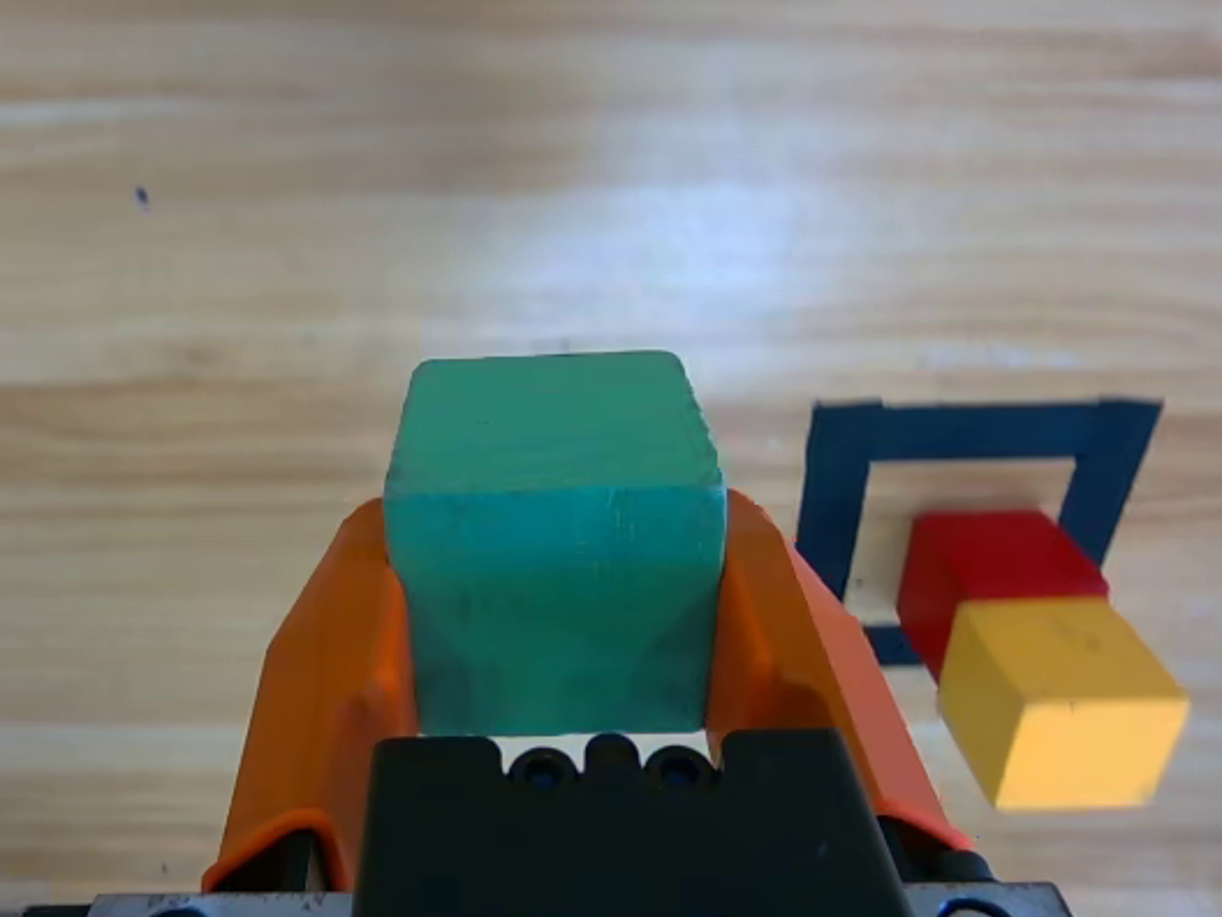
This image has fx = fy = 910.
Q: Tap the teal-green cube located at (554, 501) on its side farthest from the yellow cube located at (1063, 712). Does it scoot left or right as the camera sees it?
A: right
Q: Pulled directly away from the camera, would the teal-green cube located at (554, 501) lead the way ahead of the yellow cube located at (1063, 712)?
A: no
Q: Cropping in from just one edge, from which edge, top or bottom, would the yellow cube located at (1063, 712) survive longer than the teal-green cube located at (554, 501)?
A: top
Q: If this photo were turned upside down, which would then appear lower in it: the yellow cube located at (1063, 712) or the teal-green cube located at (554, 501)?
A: the teal-green cube
